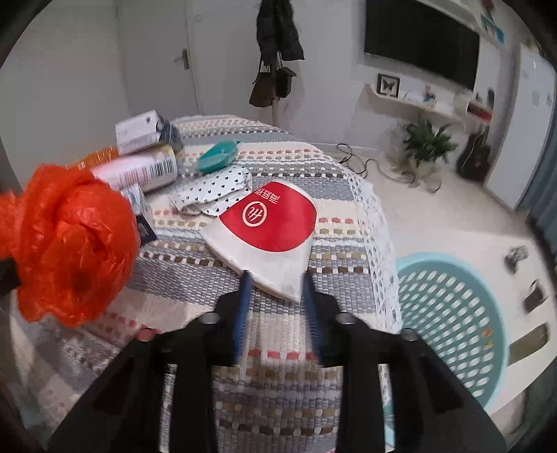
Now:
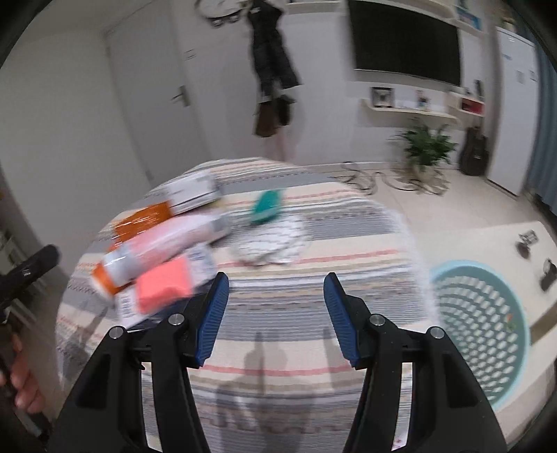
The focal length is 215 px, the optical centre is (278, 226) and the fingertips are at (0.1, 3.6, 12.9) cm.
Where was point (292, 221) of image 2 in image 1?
[237, 171]
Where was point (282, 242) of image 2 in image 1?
[219, 191]
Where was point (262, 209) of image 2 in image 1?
[210, 157]
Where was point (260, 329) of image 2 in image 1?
[168, 284]
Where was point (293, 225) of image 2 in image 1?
[237, 175]
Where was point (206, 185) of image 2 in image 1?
[155, 127]
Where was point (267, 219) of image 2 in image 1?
[215, 168]
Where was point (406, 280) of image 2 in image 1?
[360, 257]
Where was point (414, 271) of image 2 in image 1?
[371, 248]
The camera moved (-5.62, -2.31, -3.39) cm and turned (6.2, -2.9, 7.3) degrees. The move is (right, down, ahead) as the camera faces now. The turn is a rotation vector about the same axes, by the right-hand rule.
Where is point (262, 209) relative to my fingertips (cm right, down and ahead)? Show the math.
Same point in image 1: (210, 157)
Lens distortion: too large to triangulate
Estimated depth ≈ 28.1 cm
Right of the camera = (x − centre x) × depth / focal length = (262 − 278) × 28.1 / 215 = -2.1 cm
Down from the camera = (y − centre y) × depth / focal length = (209 − 226) × 28.1 / 215 = -2.2 cm
Offset = (right, down, depth) − fingertips = (-2.1, -2.2, 28.1) − (0.1, 3.6, 12.9) = (-2.2, -5.8, 15.2) cm
If I closed now, would that point be between the fingertips? no
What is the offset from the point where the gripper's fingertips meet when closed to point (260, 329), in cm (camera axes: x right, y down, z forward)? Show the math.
Same point in image 1: (168, 284)
Lens distortion: too large to triangulate
Estimated depth ≈ 18.9 cm
Right of the camera ≈ -1.7 cm
Down from the camera ≈ 9.9 cm
Offset = (right, down, depth) − fingertips = (-1.7, 9.9, 18.9) − (0.1, 3.6, 12.9) = (-1.8, 6.3, 6.0) cm
If I closed now, would that point be between the fingertips? no
